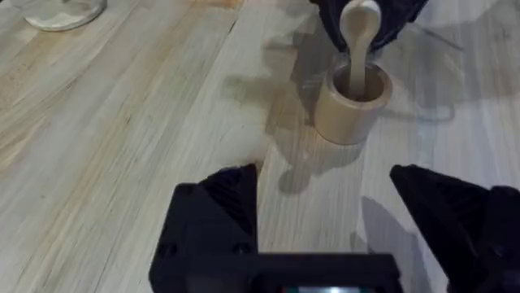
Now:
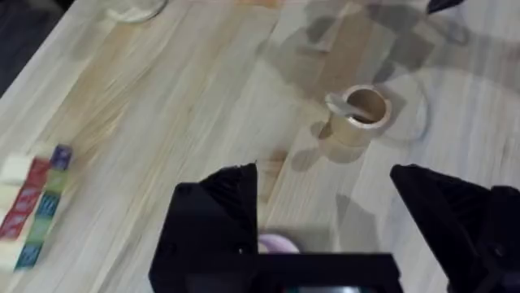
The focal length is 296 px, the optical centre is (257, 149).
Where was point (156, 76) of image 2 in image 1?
[85, 85]
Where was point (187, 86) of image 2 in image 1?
[125, 94]
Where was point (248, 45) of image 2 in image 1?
[202, 45]
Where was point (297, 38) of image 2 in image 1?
[261, 35]
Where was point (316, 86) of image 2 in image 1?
[289, 82]
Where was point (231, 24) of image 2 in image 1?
[182, 26]
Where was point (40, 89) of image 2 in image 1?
out of view
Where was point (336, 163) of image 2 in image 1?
[329, 167]
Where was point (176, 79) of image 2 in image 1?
[112, 87]
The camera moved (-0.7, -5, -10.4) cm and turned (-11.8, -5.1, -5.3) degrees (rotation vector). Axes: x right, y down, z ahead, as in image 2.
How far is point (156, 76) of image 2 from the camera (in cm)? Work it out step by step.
Same point in image 1: (85, 85)
Lens distortion: small
Without the rotation = (85, 85) rotated by (11.8, 5.1, 5.3) degrees = (117, 7)
Shift in y = 7 - 76 = -69 px
Pixels from centre = 7 - 149 = -142 px
Depth = (focal length * move down - pixels from centre * move ahead) / shift = (296 * (-5) - (-142) * (-10.4)) / (-69) = (-1480 - 1476.8) / (-69) = -2956.8 / (-69) = 42.9 cm
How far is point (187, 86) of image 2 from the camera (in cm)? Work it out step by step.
Same point in image 1: (125, 94)
Lens distortion: small
Without the rotation = (125, 94) rotated by (11.8, 5.1, 5.3) degrees = (157, 19)
Shift in y = 19 - 86 = -67 px
Pixels from centre = 19 - 149 = -130 px
Depth = (focal length * move down - pixels from centre * move ahead) / shift = (296 * (-5) - (-130) * (-10.4)) / (-67) = (-1480 - 1352) / (-67) = -2832 / (-67) = 42.3 cm
